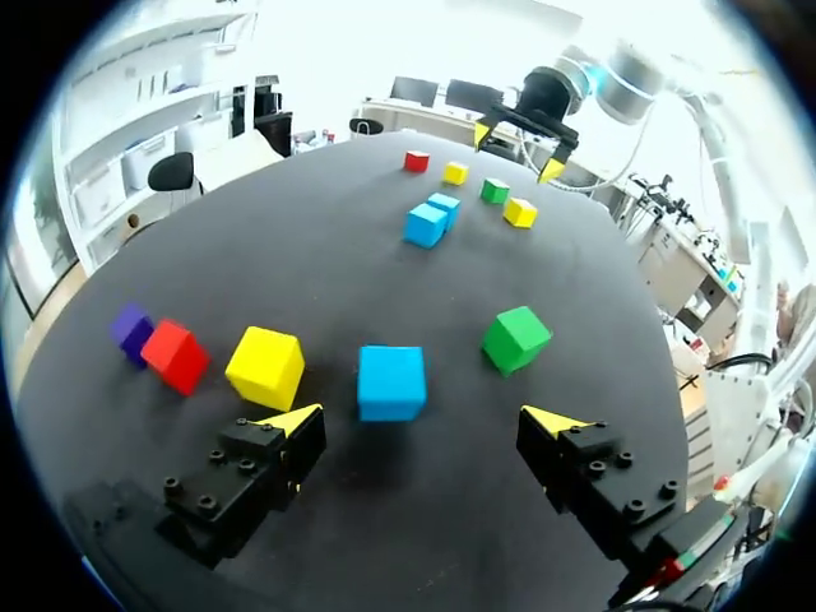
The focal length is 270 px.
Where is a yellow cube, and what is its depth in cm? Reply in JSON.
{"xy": [265, 365], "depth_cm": 11.2}
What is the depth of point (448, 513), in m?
0.10
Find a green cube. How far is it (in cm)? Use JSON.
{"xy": [517, 337], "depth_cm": 15.5}
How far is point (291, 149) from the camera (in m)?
1.53
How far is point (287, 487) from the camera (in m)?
0.07
